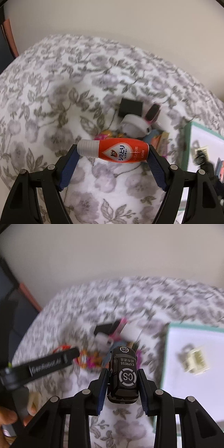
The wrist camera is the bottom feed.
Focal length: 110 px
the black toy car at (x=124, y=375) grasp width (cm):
2.5
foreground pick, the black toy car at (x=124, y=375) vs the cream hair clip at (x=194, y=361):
black toy car
